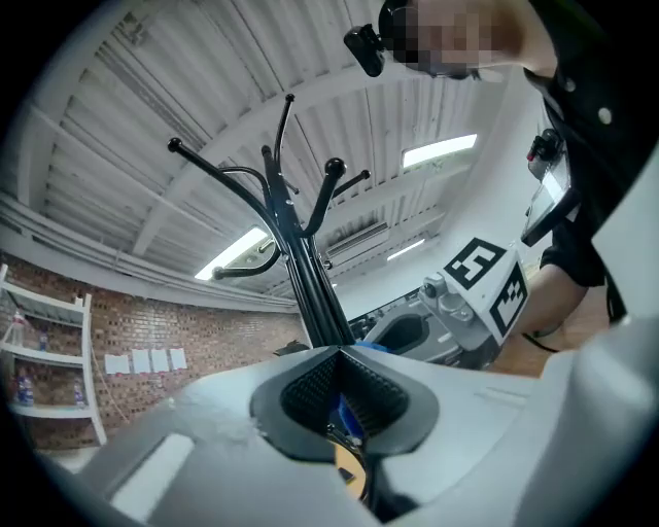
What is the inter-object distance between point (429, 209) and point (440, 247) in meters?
1.473

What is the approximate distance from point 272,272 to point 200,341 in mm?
2028

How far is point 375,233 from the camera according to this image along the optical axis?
10.891 ft

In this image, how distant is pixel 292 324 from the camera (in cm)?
522.8

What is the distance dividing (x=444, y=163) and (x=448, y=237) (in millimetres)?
2576

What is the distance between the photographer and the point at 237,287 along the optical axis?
3.230 meters

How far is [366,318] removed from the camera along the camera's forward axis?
507.4 cm

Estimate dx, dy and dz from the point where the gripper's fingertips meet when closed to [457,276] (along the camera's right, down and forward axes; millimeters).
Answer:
(117, -46, 26)

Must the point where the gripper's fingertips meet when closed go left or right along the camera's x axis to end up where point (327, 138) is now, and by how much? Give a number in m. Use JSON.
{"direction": "left", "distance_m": 0.098}

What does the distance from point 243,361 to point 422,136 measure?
5145 millimetres

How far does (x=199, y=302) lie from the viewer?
2258mm

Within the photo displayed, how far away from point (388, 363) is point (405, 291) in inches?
208.02

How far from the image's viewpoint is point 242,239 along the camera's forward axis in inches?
58.92

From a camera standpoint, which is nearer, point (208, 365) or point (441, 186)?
point (208, 365)

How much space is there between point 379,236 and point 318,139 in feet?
8.245

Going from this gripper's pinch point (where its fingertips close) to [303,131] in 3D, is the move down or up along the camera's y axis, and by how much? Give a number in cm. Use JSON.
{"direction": "up", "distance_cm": 149.5}

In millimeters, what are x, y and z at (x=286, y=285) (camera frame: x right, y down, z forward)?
(-1323, 457, 4066)

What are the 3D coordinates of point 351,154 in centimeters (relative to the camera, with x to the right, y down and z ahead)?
(20.7, -149.7, 176.4)

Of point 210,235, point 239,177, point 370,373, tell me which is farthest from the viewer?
point 210,235

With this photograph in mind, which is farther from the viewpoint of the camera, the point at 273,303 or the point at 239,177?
the point at 273,303

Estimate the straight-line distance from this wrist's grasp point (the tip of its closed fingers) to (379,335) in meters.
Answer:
0.092

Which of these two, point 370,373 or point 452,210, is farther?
point 452,210

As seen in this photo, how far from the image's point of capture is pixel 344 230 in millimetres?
3341

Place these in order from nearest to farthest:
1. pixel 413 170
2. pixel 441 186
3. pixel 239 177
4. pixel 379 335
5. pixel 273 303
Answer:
pixel 379 335
pixel 239 177
pixel 413 170
pixel 441 186
pixel 273 303

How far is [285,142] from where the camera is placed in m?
1.338

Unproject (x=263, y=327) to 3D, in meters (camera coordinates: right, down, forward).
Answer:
(-1.936, 1.576, 3.772)

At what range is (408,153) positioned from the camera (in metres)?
1.289
